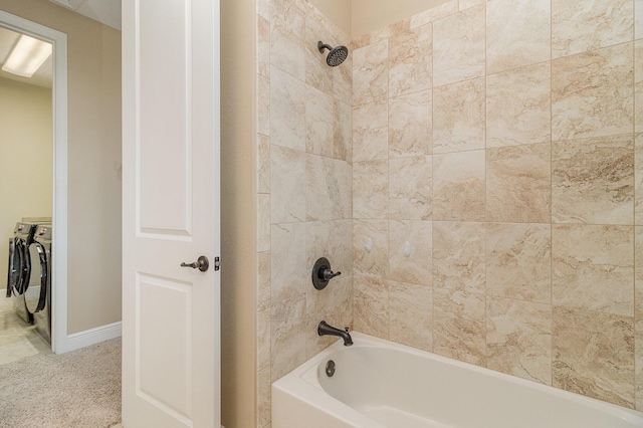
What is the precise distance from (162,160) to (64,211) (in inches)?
64.0

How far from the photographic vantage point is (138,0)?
1.45 m

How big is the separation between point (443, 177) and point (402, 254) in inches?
18.7

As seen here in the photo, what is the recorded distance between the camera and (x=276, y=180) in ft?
4.42

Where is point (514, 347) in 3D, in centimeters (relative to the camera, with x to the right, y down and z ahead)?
(89, 62, 140)

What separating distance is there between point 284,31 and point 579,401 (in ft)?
6.65

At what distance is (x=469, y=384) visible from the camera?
1476 mm

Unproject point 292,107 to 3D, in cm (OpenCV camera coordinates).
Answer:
(-14, -51, 145)

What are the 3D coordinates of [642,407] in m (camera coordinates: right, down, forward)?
(1.23, 0.74, 1.16)

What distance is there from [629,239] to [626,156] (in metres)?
0.32

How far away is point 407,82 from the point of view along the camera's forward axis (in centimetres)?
167

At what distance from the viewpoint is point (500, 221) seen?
142 centimetres

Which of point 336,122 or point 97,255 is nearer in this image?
point 336,122

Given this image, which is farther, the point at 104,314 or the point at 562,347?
the point at 104,314

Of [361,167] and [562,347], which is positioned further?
[361,167]

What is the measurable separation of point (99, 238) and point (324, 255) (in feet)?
6.91

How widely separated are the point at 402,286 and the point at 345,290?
340 millimetres

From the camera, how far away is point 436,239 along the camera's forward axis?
5.23 ft

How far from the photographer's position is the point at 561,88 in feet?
4.19

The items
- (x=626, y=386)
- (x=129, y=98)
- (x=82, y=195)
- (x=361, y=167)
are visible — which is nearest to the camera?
(x=626, y=386)

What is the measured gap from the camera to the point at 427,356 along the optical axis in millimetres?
1602

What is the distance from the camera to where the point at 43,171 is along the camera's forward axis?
407cm

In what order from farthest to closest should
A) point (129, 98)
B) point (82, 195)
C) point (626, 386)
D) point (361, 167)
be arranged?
point (82, 195) > point (361, 167) > point (129, 98) > point (626, 386)
